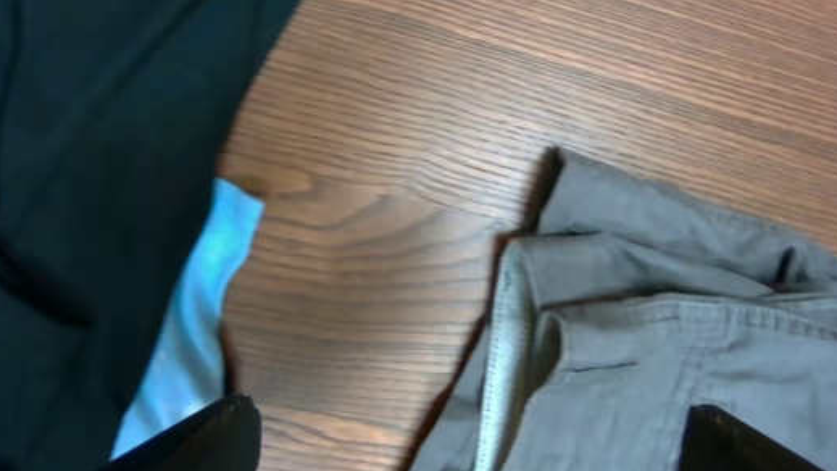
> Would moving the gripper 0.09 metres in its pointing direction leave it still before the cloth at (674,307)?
yes
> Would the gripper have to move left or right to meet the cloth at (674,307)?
right
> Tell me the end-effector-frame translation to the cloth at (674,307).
0.105 metres to the right, then 0.081 metres down, then 0.160 metres forward
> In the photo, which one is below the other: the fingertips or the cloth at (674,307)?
the fingertips
